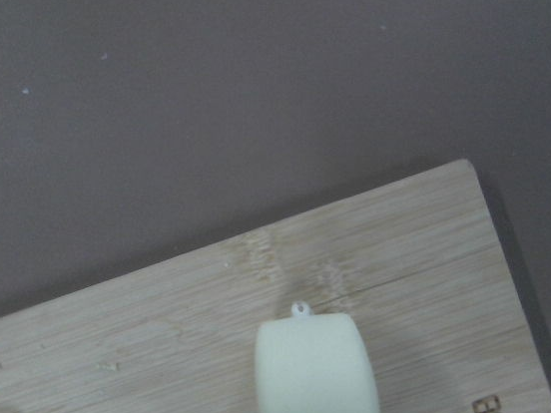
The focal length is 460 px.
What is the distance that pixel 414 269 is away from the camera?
16.9cm

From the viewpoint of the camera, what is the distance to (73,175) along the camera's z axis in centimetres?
19.7

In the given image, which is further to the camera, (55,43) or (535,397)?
(55,43)

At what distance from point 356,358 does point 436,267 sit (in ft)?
0.195

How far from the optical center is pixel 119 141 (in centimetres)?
19.6

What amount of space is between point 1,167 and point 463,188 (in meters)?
0.187

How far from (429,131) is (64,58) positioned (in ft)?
0.507

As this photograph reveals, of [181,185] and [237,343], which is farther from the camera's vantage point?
[181,185]

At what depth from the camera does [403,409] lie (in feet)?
0.547

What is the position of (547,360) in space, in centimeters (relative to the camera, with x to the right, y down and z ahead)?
(10.9, 6.2, 18.0)

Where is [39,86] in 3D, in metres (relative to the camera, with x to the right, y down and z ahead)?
(-0.099, -0.050, 0.200)

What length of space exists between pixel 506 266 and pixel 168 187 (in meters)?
0.135

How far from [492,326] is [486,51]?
0.359 ft

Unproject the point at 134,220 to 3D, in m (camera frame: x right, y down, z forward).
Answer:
(-0.058, 0.006, 0.194)

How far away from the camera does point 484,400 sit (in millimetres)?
165

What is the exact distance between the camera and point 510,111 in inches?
7.32

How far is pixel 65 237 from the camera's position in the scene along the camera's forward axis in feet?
0.643

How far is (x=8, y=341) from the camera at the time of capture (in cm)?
17.7

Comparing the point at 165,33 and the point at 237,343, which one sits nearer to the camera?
the point at 237,343

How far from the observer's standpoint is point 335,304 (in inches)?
6.70

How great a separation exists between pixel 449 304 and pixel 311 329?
0.206 feet
